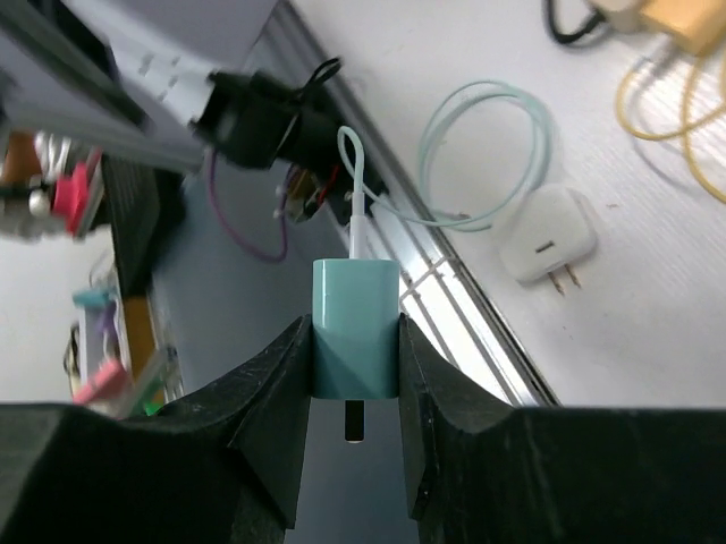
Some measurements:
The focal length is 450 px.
The spot at [424, 396] lies at roughly 8 centimeters from the camera.
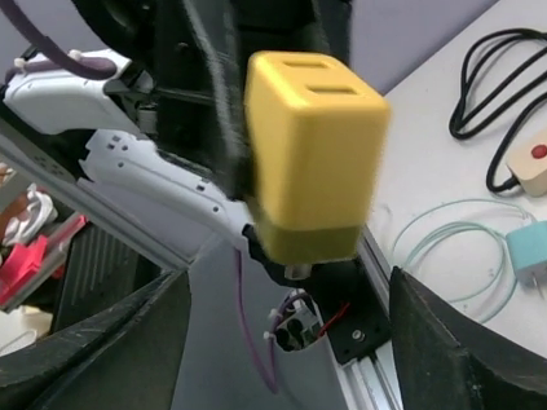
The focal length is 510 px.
The spot at [29, 176] lies at roughly 74 centimeters from the camera.
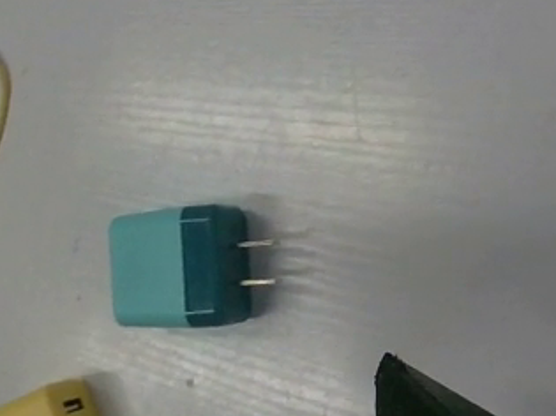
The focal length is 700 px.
The spot at [355, 360] lies at roughly 23 centimeters from the camera.
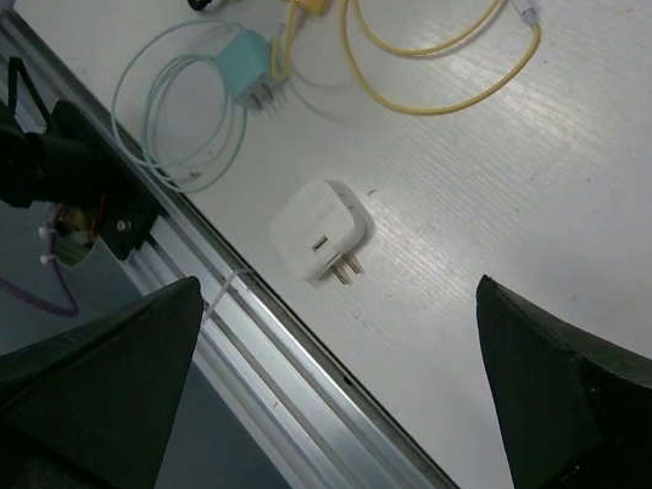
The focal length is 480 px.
The spot at [617, 17] lies at roughly 25 centimeters from the camera.
